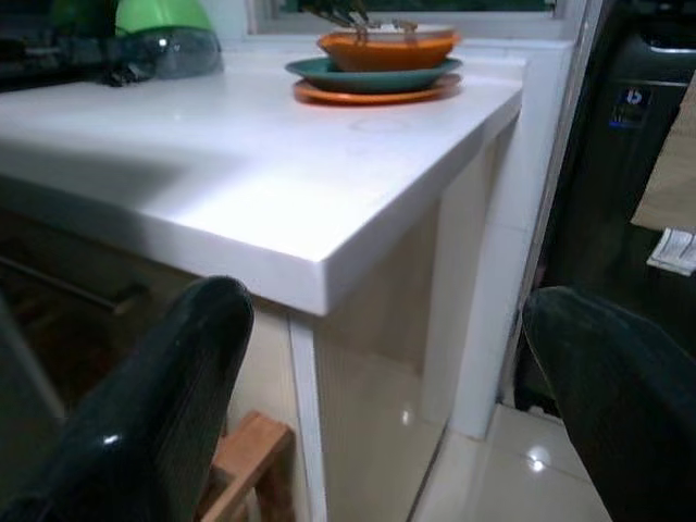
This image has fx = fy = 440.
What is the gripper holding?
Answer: Nothing, it's empty
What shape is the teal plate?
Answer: The teal plate is round.
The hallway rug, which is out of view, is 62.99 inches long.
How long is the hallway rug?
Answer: The hallway rug is 62.99 inches long.
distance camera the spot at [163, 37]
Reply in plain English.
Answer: It's about 30.0 inches away.
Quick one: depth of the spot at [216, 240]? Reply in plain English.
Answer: I'd estimate 10.0 inches.
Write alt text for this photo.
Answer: An open black gripper faces the corner of a white kitchen counter with stacked dishes near the window.
